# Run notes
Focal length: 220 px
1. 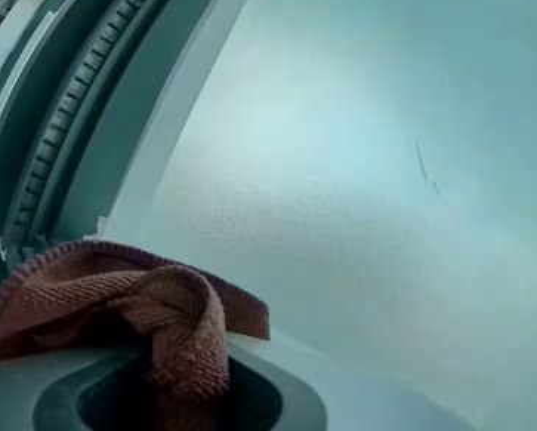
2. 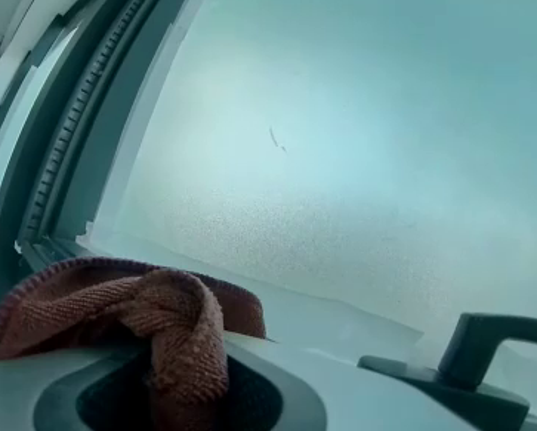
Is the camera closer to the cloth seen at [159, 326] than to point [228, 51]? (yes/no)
yes

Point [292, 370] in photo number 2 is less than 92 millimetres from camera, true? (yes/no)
yes

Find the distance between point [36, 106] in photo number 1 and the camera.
111 millimetres

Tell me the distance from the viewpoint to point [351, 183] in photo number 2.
171 millimetres

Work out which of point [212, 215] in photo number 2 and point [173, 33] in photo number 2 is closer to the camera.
point [212, 215] in photo number 2

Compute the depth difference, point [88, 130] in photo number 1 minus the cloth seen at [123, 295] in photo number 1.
68 millimetres

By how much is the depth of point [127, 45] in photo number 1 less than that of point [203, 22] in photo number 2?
138 millimetres

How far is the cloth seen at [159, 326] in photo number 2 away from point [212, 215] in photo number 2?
137 millimetres

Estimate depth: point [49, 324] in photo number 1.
54 millimetres

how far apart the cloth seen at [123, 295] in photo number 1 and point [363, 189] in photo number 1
136 millimetres

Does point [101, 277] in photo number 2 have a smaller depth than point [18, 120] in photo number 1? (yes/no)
yes

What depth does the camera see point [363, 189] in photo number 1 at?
136 millimetres

